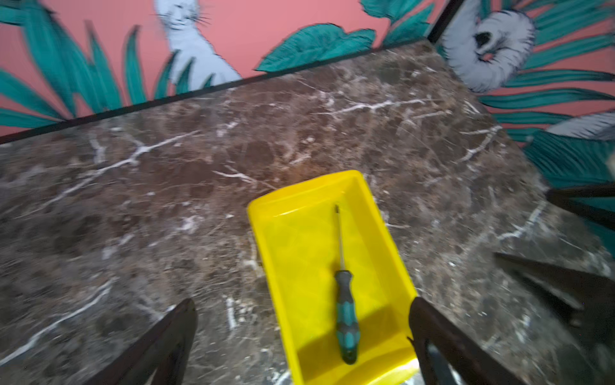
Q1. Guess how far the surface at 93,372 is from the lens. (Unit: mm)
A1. 268 mm.

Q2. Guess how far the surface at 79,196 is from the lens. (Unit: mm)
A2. 342 mm.

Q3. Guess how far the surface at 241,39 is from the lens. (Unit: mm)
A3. 426 mm.

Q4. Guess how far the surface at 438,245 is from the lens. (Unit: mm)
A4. 386 mm.

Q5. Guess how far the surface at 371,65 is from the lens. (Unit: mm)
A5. 543 mm.

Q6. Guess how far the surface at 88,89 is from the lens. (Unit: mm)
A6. 384 mm.

